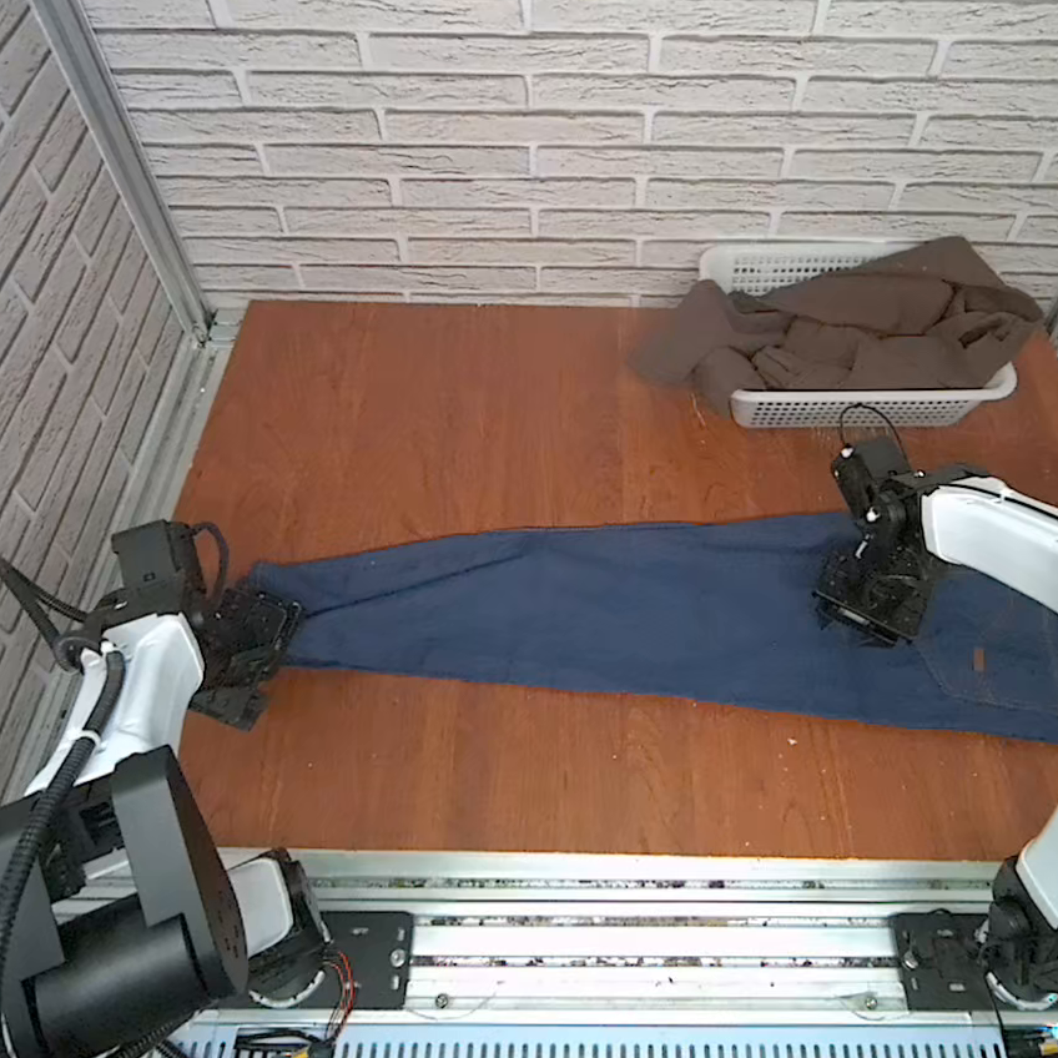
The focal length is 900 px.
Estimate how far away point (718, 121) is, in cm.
106.1
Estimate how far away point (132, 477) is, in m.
1.113
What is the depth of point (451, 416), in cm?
113.3
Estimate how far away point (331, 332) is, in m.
1.228
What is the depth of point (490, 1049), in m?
0.719
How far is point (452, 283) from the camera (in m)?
1.246
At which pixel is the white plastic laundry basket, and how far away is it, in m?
(746, 270), 1.203 m
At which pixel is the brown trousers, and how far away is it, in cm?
(933, 310), 115.1 cm
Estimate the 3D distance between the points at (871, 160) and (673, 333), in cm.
32.0
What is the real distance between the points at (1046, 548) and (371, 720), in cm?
63.4
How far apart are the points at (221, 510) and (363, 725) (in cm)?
31.9
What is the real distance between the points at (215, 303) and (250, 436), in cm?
26.1
